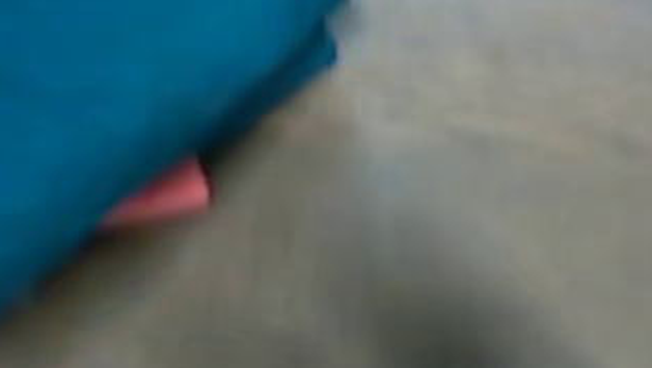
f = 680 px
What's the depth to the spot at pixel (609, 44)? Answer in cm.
40.1cm
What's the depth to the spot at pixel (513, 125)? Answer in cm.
36.3cm
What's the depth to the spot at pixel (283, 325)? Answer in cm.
29.9cm
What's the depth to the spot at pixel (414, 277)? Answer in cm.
30.9cm
